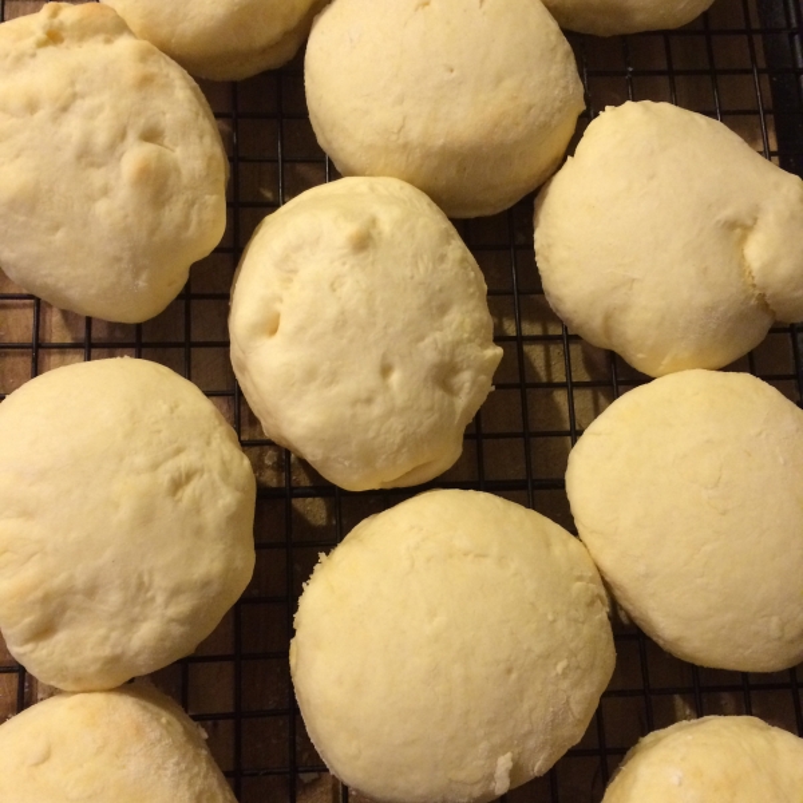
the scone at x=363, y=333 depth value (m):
0.294
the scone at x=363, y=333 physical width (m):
0.061
